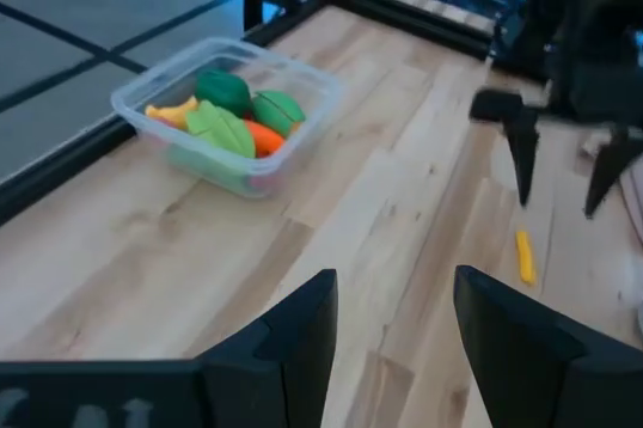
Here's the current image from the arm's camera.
The lateral correction needed for the banana at (522, 256) is to the right.
Ignoring sideways offset, the banana at (522, 256) is ahead of the fingertips along the gripper's pointing direction by 257 millimeters.
